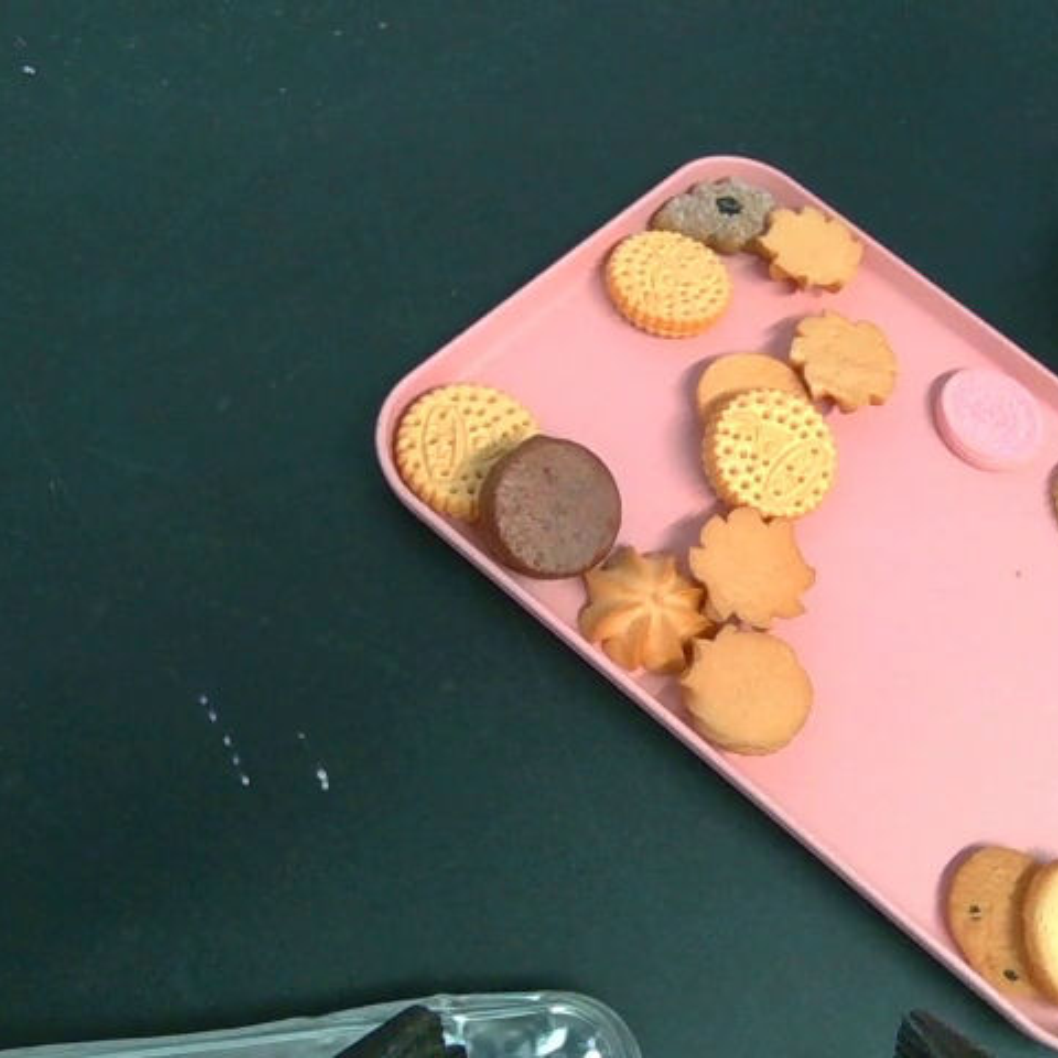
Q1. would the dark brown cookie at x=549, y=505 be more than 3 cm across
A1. yes

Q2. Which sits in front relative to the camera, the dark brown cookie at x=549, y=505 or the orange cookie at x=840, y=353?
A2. the dark brown cookie

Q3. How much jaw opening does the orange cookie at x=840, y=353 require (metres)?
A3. approx. 0.04 m

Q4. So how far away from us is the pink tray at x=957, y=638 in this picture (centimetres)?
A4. approx. 33 cm

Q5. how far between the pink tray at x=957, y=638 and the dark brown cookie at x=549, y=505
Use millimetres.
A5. approx. 148 mm

